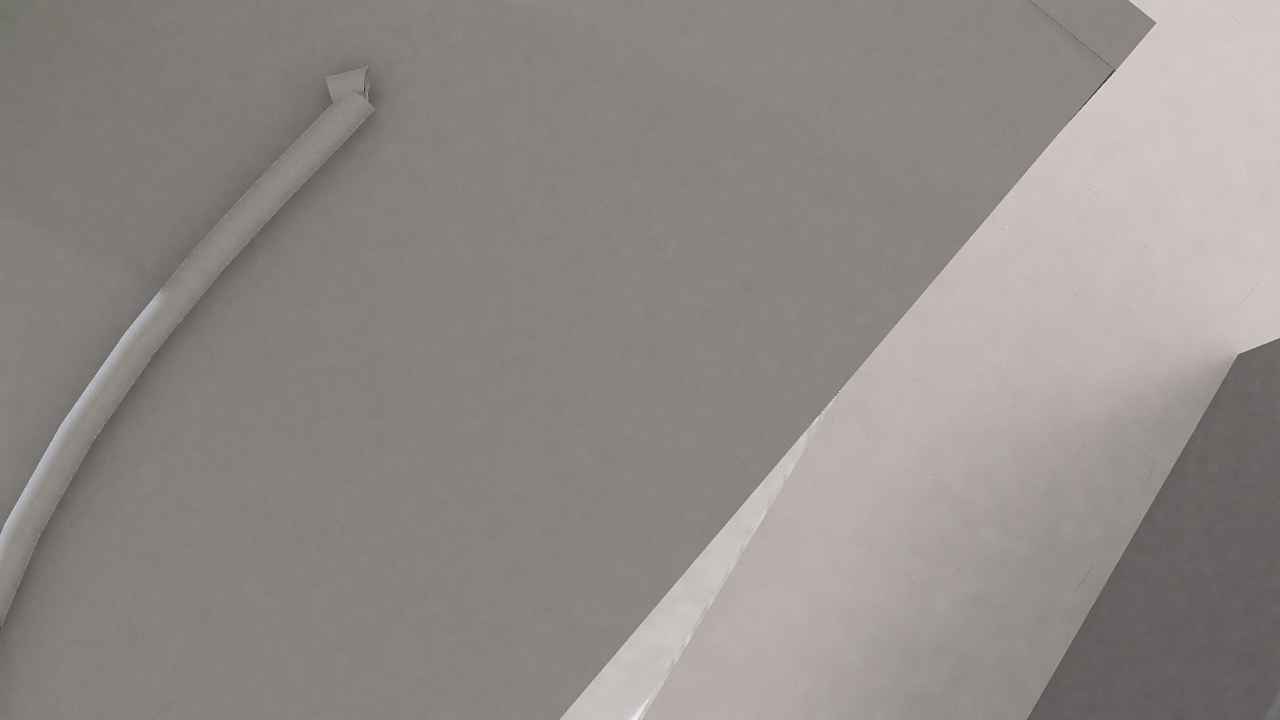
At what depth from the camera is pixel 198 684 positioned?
1.167ft

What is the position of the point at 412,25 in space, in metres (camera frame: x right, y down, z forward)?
(-0.046, -0.067, 0.371)

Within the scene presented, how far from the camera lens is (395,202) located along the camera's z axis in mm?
367

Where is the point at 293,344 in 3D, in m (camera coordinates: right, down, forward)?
(-0.068, -0.003, 0.364)

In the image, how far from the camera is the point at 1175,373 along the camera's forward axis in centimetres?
146.6

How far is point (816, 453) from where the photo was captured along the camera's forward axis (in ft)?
4.788

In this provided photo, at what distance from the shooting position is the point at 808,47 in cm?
37.0

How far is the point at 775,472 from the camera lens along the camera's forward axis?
2.808 ft

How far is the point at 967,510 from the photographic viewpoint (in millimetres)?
1453

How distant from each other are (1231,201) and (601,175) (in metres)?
1.219

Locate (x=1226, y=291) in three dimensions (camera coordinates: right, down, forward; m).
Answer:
(0.469, -0.055, 1.473)

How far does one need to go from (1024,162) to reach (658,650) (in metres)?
0.514

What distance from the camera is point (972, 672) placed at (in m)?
1.438

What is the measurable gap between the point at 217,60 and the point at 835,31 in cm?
12.5

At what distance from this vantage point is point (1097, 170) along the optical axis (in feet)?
4.875

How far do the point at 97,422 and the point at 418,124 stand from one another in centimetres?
8.6

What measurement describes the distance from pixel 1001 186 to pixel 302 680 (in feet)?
0.551

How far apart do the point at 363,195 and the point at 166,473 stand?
0.067 metres
